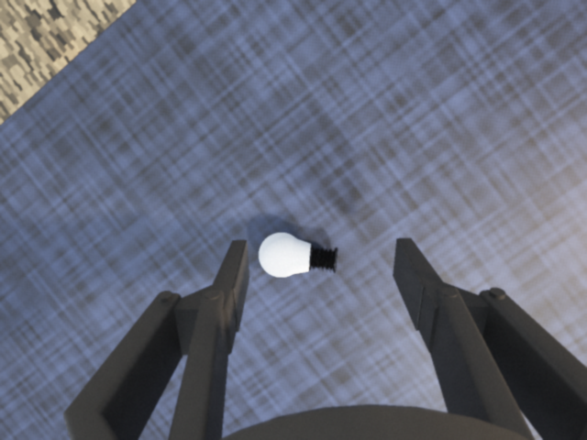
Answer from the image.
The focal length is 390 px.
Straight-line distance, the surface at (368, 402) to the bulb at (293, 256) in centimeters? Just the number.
9.8
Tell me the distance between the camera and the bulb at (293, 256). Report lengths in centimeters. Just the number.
19.1
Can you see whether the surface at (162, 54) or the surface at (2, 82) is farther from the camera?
surface at (2, 82)
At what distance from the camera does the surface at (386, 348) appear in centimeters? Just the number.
21.2
